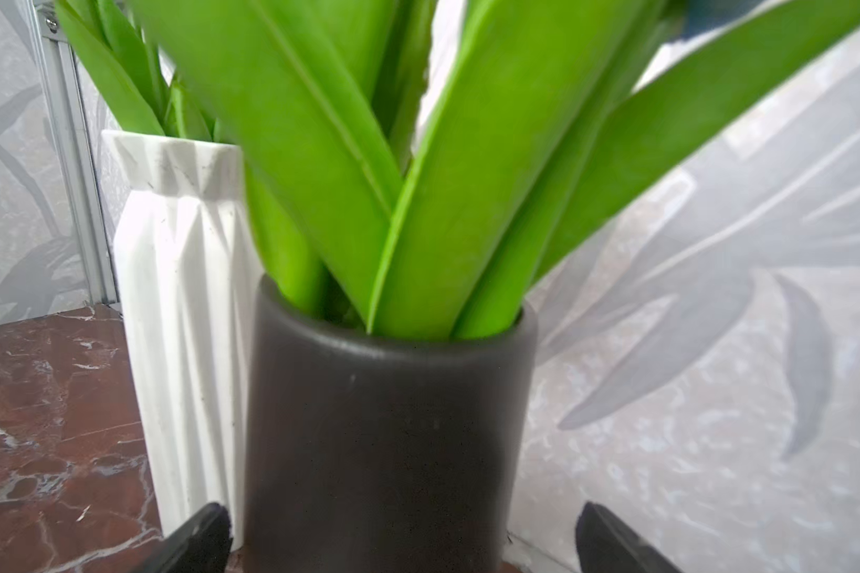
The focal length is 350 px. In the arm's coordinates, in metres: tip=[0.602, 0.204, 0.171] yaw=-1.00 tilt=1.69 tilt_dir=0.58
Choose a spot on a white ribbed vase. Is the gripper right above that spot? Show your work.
White ribbed vase: pixel (186, 258)
Going straight down, the gripper lands: below the image
Offset right in the image: about -0.104 m
Offset up in the image: about 0.098 m
Image right, in the arm's axes = (cos(yaw), sin(yaw)) = (cos(-1.00), sin(-1.00)) = (0.540, -0.841)
Image up, in the arm's axes = (-sin(yaw), cos(yaw)) = (0.841, 0.540)
Move = offset right * image right + offset up * image up = -0.104 * (0.540, -0.841) + 0.098 * (0.841, 0.540) = (0.026, 0.140) m
New position = tip + move = (0.602, 0.204) + (0.026, 0.140) = (0.628, 0.344) m
Distance to move = sqrt(0.026^2 + 0.140^2) = 0.142 m
Lined up (within 0.02 m)? 0.142 >= 0.02, so no
